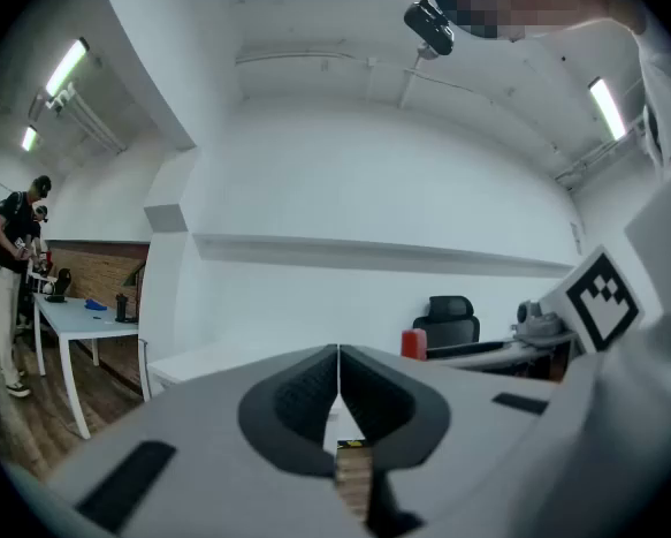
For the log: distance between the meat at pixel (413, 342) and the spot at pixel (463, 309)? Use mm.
It's about 1220 millimeters.
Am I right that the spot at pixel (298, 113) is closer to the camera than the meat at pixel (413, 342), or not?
No
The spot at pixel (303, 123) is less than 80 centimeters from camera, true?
No
